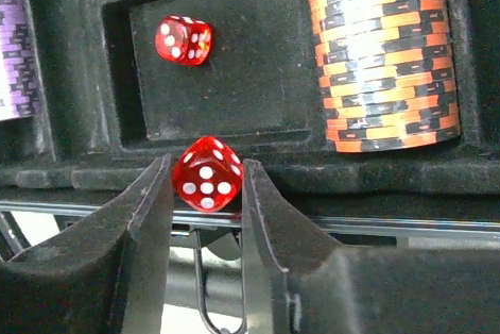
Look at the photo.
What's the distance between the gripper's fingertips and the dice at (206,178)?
Looks like 0.3 in.
